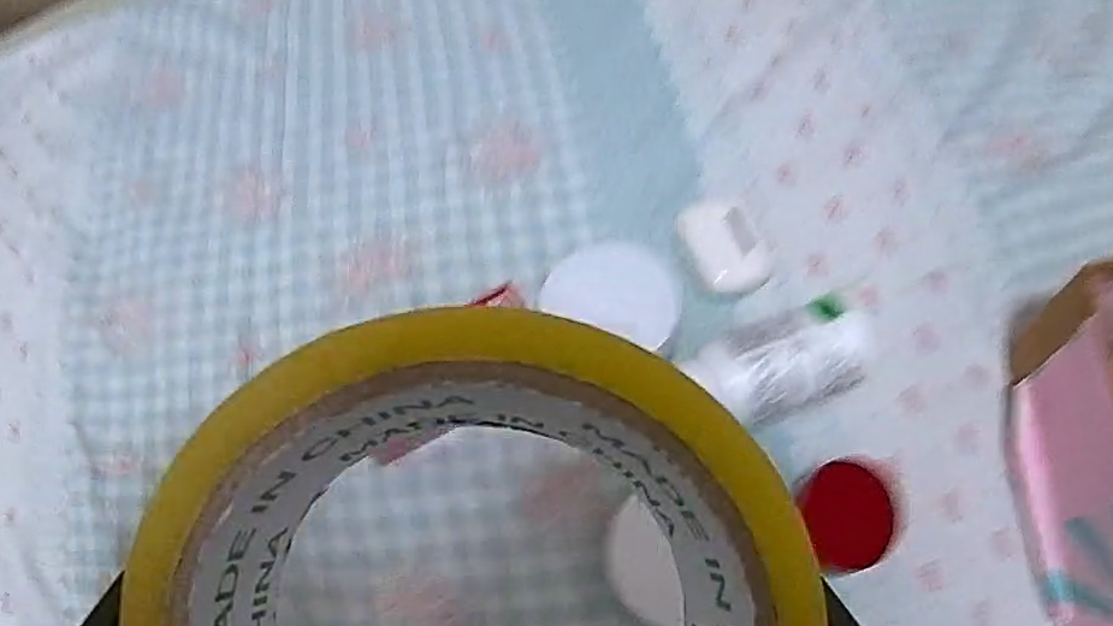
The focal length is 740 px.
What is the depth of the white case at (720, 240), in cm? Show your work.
Real size ≈ 5.6 cm
Edges: (701, 201), (747, 293)
Size in the image = √((747 - 701)² + (293 - 201)²) = 103 px
Distance = focal length · real size / size in the image = 740 · 5.6 / 103 = 40.2 cm
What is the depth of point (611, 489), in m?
0.360
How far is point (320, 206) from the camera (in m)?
0.454
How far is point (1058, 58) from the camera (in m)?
0.374
